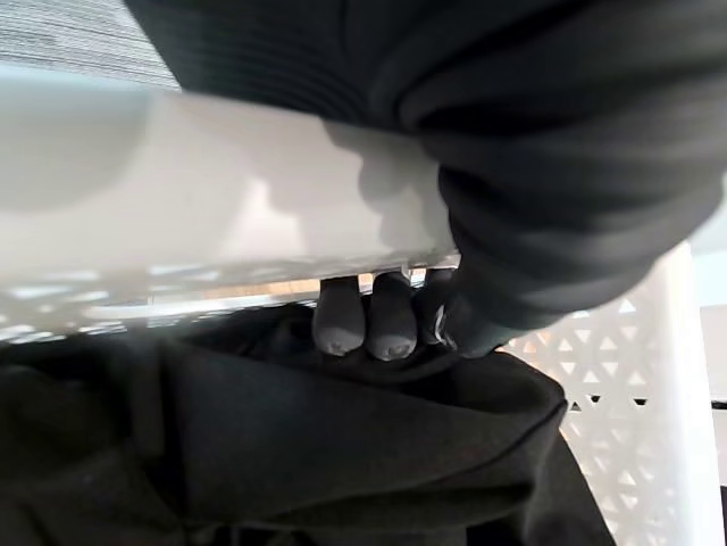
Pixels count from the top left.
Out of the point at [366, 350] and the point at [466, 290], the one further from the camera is the point at [366, 350].
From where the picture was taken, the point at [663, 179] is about 0.046 metres away.
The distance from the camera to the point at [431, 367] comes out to 0.120 metres.
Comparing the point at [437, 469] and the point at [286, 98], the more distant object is the point at [437, 469].
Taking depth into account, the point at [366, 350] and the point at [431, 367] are 0.024 metres apart.
